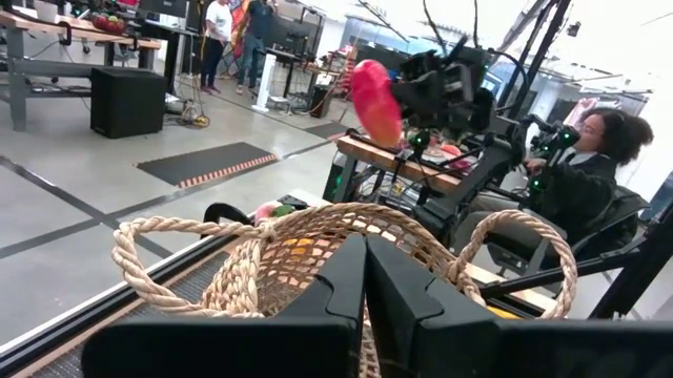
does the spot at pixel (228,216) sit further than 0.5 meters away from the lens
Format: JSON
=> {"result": true}
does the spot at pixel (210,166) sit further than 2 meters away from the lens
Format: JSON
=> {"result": true}
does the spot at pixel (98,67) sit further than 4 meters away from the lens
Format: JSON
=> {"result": false}
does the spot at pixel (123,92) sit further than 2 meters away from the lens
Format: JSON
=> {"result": true}
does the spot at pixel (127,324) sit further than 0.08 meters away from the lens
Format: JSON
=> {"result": false}
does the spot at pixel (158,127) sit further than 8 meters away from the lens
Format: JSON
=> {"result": false}
